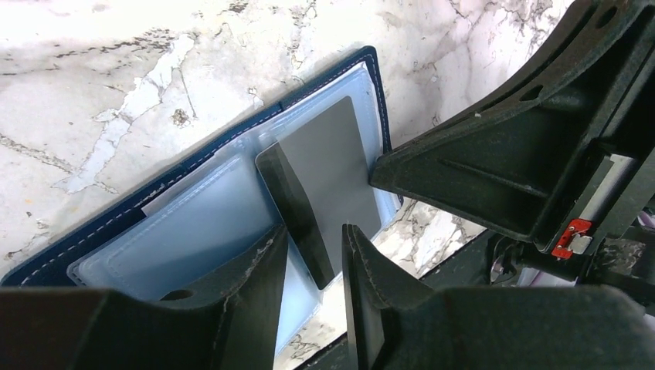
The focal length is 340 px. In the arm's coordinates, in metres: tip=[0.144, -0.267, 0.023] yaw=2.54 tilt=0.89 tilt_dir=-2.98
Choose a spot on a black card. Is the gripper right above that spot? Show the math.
Black card: at (312, 166)
Going straight down, the gripper lands at: (303, 225)
Gap right in the picture ≈ 0.006 m
Gap up in the picture ≈ 0.027 m
Picture right, in the arm's axes = (cos(yaw), sin(yaw)) = (cos(2.54), sin(2.54)) = (-0.824, 0.566)
Picture up, in the arm's axes = (-sin(yaw), cos(yaw)) = (-0.566, -0.824)
Move = gap right · picture right + gap up · picture up = 0.006 · (-0.824, 0.566) + 0.027 · (-0.566, -0.824) = (-0.020, -0.019) m
Goal = tip + move = (0.144, -0.267) + (-0.020, -0.019) = (0.124, -0.286) m
Length of the move = √((-0.020)² + (-0.019)²) = 0.028 m
Lined up (within 0.02 m)? 0.028 ≥ 0.02, so no
